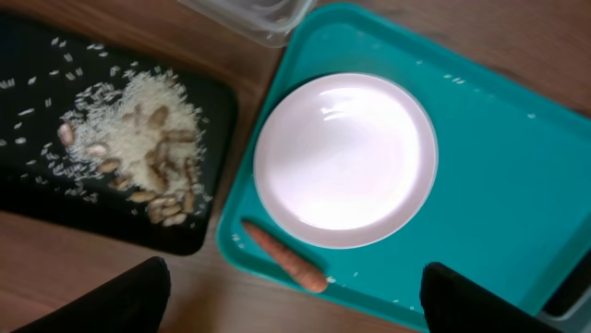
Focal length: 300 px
(1) The white bowl at (345, 153) is fixed in place; which horizontal direction should the teal serving tray at (500, 225) be shifted to reach it?
(1) right
(2) left
Solution: 2
(2) Quick one: in the image, is the teal serving tray at (500, 225) down or up from the white bowl at (345, 153)?
(1) up
(2) down
Solution: 2
